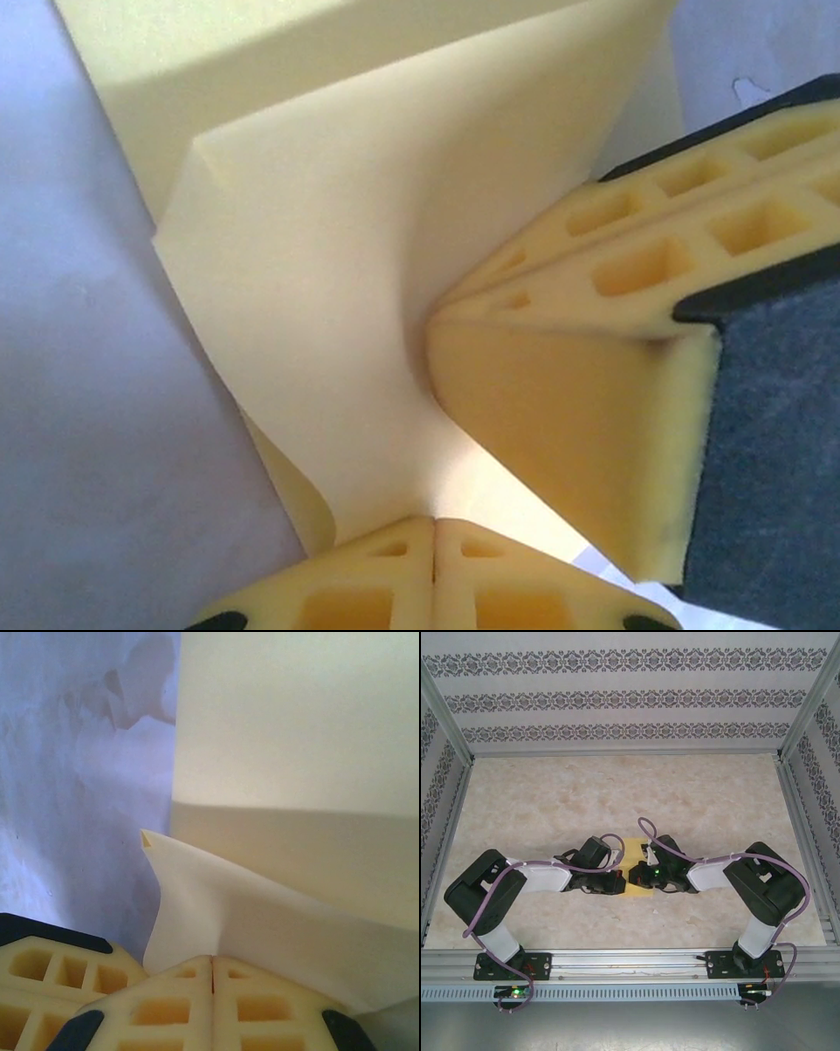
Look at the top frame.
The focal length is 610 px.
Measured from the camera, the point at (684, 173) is 82 millimeters away.
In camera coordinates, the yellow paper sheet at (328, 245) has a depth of 76 millimeters.
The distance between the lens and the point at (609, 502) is 64 millimeters.
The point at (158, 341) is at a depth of 68 millimeters.
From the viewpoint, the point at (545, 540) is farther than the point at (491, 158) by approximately 21 millimeters.
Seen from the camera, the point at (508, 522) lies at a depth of 104 millimeters.
